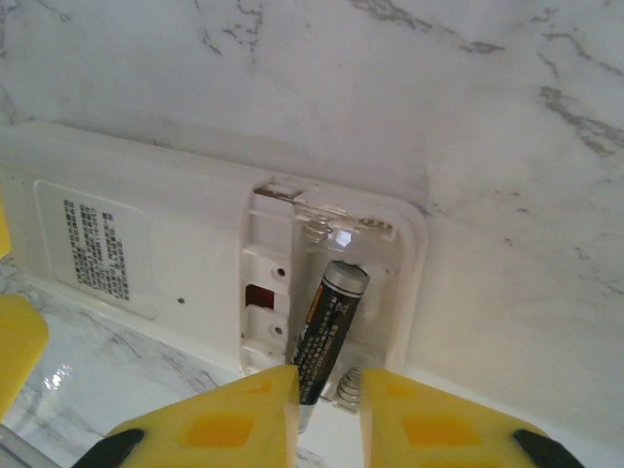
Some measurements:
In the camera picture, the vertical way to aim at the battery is up.
